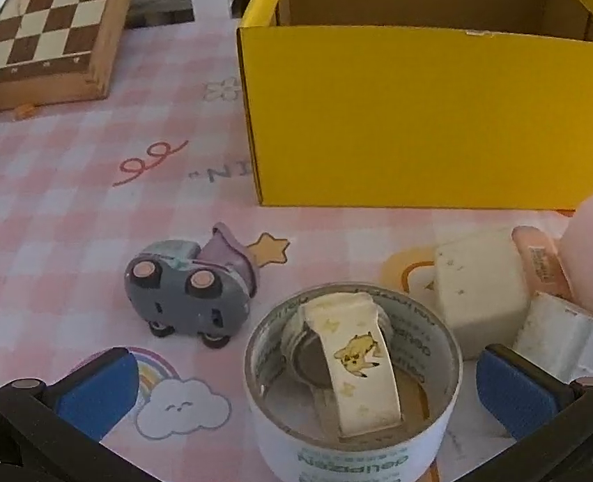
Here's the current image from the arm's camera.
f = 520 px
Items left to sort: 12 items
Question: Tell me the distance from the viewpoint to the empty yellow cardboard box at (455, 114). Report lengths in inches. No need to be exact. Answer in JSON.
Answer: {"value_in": 10}

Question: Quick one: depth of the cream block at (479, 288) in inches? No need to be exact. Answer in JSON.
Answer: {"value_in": 9}

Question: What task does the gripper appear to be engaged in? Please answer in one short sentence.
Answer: The gripper appears to be positioned to pick up, or to have just placed, an item at the tape roll.

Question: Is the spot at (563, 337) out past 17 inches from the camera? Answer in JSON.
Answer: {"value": false}

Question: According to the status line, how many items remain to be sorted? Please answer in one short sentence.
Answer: There are 12 items left to sort.

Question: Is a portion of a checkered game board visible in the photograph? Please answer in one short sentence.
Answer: Yes, a portion of a checkered game board is visible.

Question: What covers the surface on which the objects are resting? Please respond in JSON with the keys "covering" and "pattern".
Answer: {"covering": "tablecloth", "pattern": "pink and white checks with printed cartoon designs"}

